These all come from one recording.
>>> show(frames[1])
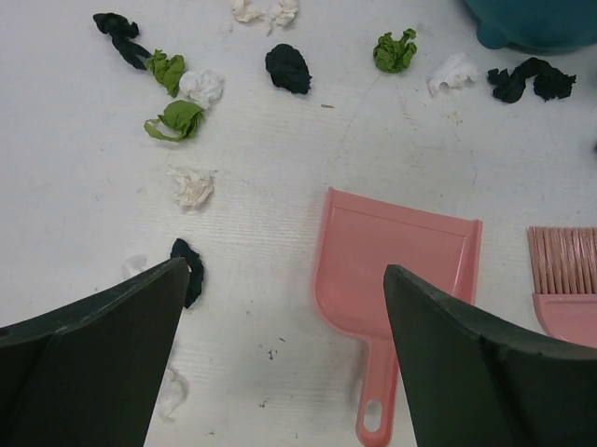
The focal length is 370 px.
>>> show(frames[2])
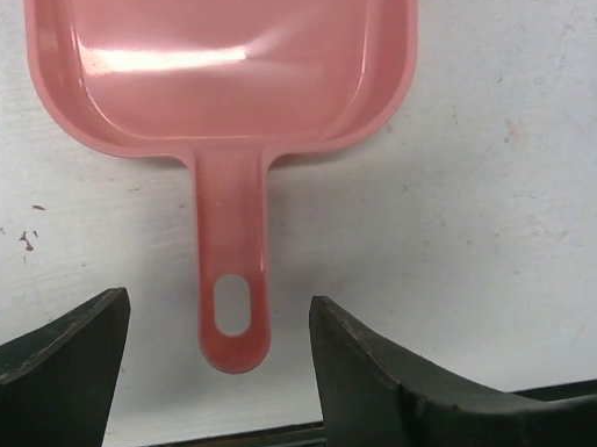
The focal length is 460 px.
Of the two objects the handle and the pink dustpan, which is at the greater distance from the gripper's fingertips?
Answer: pink dustpan
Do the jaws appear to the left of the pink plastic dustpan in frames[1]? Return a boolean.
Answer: true
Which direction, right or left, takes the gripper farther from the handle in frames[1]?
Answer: left
